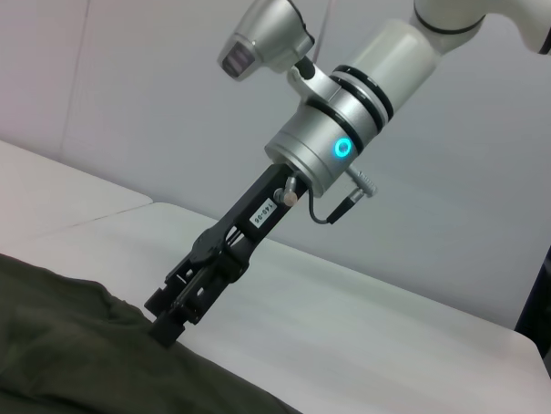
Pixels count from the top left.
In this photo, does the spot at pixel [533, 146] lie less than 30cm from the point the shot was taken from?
No
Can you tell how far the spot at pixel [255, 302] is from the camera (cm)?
~62.5cm
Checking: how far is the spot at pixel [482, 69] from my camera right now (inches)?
~30.1in
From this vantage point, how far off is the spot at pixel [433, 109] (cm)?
~78.8cm
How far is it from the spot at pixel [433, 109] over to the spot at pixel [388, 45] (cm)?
~35.4cm
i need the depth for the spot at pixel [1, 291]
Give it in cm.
~48.0cm
